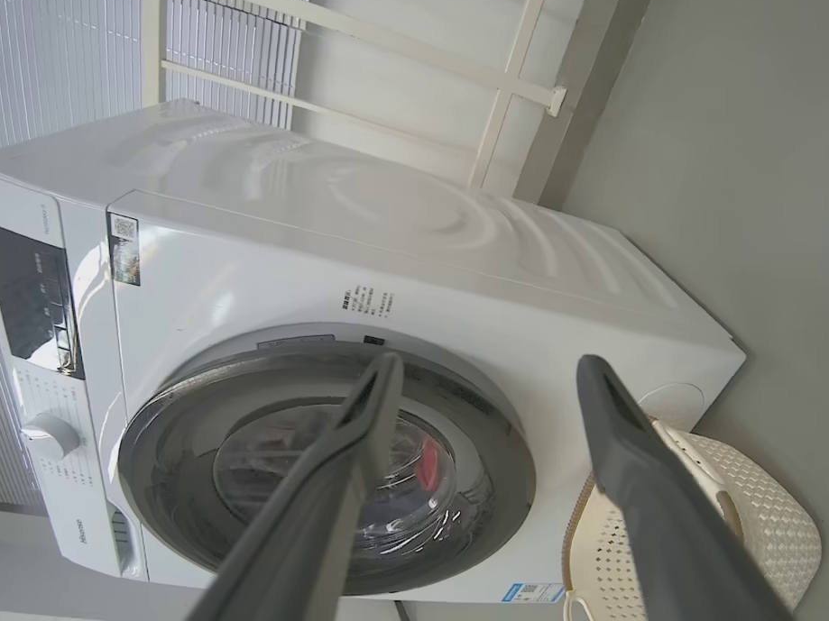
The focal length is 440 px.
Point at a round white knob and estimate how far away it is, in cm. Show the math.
Position in the image: (48, 433)
Endpoints: (32, 420), (66, 454)
Span in pixels = sqrt((66 - 32)^2 + (454 - 420)^2) = 48 px
Physical span ≈ 5.3 cm
Depth = focal length * physical span / span in pixels = 440 * 5.3 / 48 = 48.6 cm
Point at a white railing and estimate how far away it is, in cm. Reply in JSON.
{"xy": [505, 78], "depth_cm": 120.2}
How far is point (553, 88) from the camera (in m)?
1.241
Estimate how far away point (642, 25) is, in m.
1.028
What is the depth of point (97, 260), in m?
0.391
